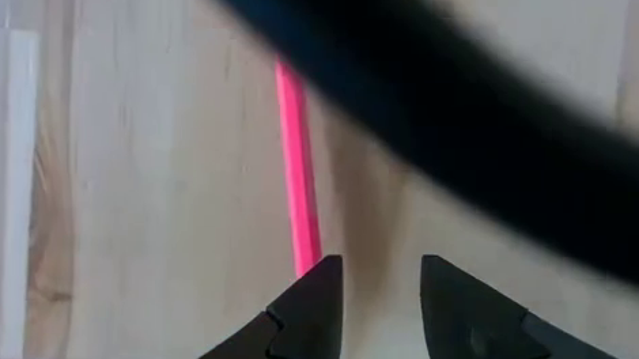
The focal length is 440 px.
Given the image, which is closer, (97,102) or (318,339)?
(318,339)

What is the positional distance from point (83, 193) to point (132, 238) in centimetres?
2.1

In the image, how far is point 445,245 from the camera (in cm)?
13.1

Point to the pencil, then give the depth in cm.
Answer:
[298,157], 13.4 cm

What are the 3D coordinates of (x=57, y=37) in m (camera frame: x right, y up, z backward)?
(-0.081, 0.044, -0.143)

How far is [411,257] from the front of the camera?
13.2 cm

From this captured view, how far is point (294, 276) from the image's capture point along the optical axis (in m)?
0.14

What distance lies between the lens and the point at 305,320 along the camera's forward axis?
7.0cm

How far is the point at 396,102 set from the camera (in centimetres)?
12.8

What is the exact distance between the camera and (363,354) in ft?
0.44

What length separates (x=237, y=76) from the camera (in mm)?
137

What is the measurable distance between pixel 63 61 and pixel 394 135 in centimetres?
10.5

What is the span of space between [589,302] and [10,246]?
182 millimetres

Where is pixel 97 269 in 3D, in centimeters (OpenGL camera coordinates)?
(-7.0, -2.9, -14.2)

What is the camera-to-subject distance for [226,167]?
0.14 meters

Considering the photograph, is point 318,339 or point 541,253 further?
point 541,253

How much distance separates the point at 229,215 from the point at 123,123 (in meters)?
0.04

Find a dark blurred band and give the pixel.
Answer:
(524, 157)

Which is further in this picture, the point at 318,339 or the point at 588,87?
the point at 588,87
